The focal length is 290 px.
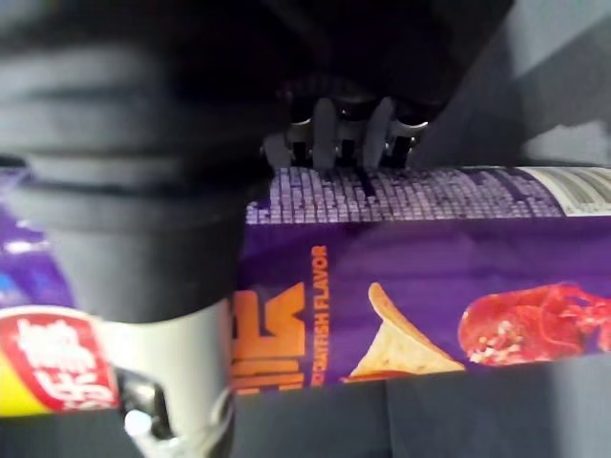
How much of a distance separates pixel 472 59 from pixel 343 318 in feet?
0.229

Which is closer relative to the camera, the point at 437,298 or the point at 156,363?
the point at 156,363

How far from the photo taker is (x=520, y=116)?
13.4cm

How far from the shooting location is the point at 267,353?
0.069 metres

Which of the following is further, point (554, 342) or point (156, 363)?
point (554, 342)

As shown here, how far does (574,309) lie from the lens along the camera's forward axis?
0.083 meters

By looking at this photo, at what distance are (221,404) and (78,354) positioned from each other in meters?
0.034

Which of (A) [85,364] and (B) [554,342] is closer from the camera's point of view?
(A) [85,364]

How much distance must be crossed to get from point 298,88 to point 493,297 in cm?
7.6

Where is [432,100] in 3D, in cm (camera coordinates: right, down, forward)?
(3.7, -3.9, 7.9)

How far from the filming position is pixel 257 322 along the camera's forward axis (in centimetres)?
6.7

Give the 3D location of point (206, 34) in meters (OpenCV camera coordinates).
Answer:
(-0.012, -0.028, 0.039)

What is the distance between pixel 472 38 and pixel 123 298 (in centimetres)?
8.8

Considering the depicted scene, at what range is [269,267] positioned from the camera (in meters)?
0.070

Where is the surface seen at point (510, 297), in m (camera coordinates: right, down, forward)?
(0.059, 0.016, 0.080)

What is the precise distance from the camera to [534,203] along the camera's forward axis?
0.084 meters

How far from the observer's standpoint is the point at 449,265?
0.077 meters

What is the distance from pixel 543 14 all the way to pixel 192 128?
16.1cm

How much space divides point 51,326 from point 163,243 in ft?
0.129

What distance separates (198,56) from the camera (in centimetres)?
3.9

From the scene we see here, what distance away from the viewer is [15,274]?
0.198 ft
